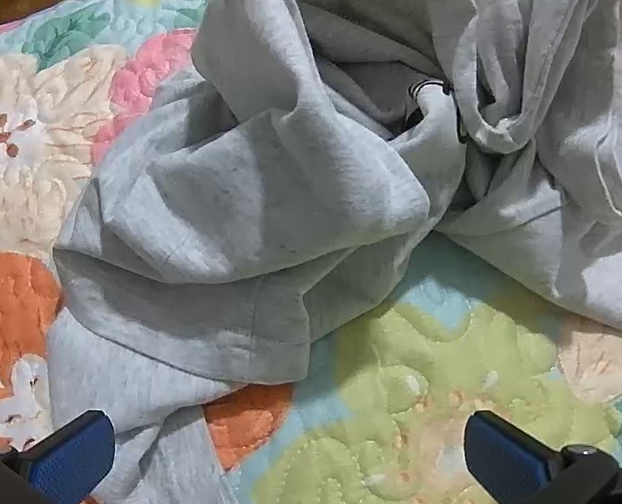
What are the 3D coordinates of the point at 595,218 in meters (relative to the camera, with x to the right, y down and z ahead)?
(0.126, -0.016, 0.221)

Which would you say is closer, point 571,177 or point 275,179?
point 275,179

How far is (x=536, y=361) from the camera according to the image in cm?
22.9

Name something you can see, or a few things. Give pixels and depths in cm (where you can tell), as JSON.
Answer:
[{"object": "grey garment", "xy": [335, 150], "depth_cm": 16.7}, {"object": "floral quilt", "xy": [452, 444]}]

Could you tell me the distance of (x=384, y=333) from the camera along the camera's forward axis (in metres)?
0.233

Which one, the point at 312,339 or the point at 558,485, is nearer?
the point at 558,485

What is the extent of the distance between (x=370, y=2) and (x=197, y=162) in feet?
0.339

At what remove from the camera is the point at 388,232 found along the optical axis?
18.5cm

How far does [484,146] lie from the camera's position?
209mm

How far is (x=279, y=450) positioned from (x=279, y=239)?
8.7 cm

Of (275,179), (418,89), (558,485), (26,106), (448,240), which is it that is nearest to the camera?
(558,485)

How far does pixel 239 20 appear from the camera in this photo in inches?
7.11

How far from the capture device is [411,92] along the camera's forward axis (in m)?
0.224

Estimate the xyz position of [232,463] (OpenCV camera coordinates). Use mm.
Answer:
(-31, 84, 207)

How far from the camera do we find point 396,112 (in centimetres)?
23.5

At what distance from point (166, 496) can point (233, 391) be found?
51 mm

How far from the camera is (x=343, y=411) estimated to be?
0.714 feet

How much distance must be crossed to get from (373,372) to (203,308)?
0.075 meters
